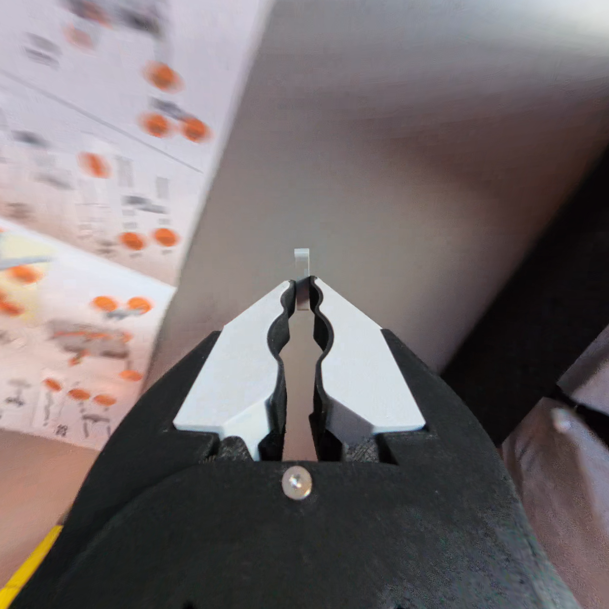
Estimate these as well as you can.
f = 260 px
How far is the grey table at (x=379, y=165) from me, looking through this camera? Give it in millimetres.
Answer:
172 millimetres.
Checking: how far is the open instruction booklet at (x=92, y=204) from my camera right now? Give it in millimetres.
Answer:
161 millimetres.
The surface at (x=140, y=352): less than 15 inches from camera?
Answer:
Yes.
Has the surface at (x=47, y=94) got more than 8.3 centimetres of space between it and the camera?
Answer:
Yes.
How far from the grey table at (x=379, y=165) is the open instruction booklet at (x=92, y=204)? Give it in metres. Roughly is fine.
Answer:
0.19 metres.
